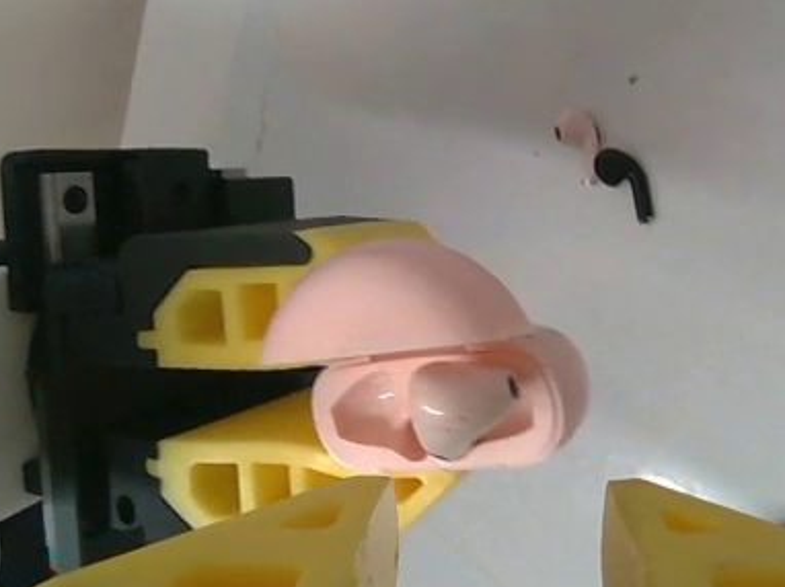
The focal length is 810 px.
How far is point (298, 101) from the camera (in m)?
0.473
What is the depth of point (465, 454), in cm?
12.6
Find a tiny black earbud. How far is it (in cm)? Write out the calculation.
Position in the image: (613, 165)
Edge pixels: (600, 151), (652, 206)
Apparent size = √((652 - 600)² + (206 - 151)²) = 76 px
Real size ≈ 3.0 cm
Distance from the camera = focal length · real size / apparent size = 810 · 3.0 / 76 = 32.0 cm
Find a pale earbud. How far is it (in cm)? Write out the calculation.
Position in the image: (459, 401)
Edge pixels: (409, 412), (510, 412)
Apparent size = 510 - 409 = 101 px
Real size ≈ 1.5 cm
Distance from the camera = focal length · real size / apparent size = 810 · 1.5 / 101 = 12.0 cm
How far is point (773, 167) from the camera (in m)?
0.277
